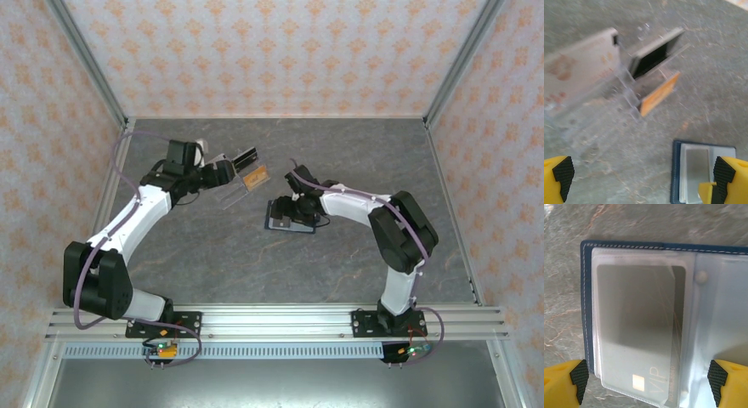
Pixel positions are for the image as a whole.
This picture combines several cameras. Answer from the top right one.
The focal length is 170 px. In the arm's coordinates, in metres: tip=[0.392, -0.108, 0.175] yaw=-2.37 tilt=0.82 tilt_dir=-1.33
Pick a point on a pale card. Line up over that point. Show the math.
Pale card: at (571, 70)
Going straight down, the gripper lands at: (590, 151)
Gap right in the picture: about -0.039 m
Gap up in the picture: about 0.075 m
Picture right, in the arm's axes = (cos(yaw), sin(yaw)) = (cos(-2.37), sin(-2.37)) = (-0.717, -0.697)
Picture up, in the arm's axes = (-sin(yaw), cos(yaw)) = (0.697, -0.717)
Move = gap right * picture right + gap up * picture up = -0.039 * (-0.717, -0.697) + 0.075 * (0.697, -0.717) = (0.080, -0.027) m
Target = tip + move = (0.392, -0.108) + (0.080, -0.027) = (0.472, -0.135) m
Length of the move = sqrt(0.080^2 + (-0.027)^2) = 0.084 m
Already lined up (within 0.02 m)? 0.084 >= 0.02, so no
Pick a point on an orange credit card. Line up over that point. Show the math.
Orange credit card: at (659, 94)
Going straight down, the gripper lands at: (590, 151)
Gap right in the picture: about 0.095 m
Gap up in the picture: about 0.085 m
Picture right, in the arm's axes = (cos(yaw), sin(yaw)) = (cos(-2.37), sin(-2.37)) = (-0.717, -0.697)
Picture up, in the arm's axes = (-sin(yaw), cos(yaw)) = (0.697, -0.717)
Move = gap right * picture right + gap up * picture up = 0.095 * (-0.717, -0.697) + 0.085 * (0.697, -0.717) = (-0.009, -0.127) m
Target = tip + move = (0.392, -0.108) + (-0.009, -0.127) = (0.383, -0.235) m
Length of the move = sqrt((-0.009)^2 + (-0.127)^2) = 0.127 m
Already lined up (within 0.02 m)? 0.127 >= 0.02, so no
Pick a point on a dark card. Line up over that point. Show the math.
Dark card: at (654, 55)
Going straight down, the gripper lands at: (590, 151)
Gap right in the picture: about 0.053 m
Gap up in the picture: about 0.115 m
Picture right, in the arm's axes = (cos(yaw), sin(yaw)) = (cos(-2.37), sin(-2.37)) = (-0.717, -0.697)
Picture up, in the arm's axes = (-sin(yaw), cos(yaw)) = (0.697, -0.717)
Move = gap right * picture right + gap up * picture up = 0.053 * (-0.717, -0.697) + 0.115 * (0.697, -0.717) = (0.042, -0.119) m
Target = tip + move = (0.392, -0.108) + (0.042, -0.119) = (0.434, -0.227) m
Length of the move = sqrt(0.042^2 + (-0.119)^2) = 0.126 m
Already lined up (within 0.02 m)? 0.126 >= 0.02, so no
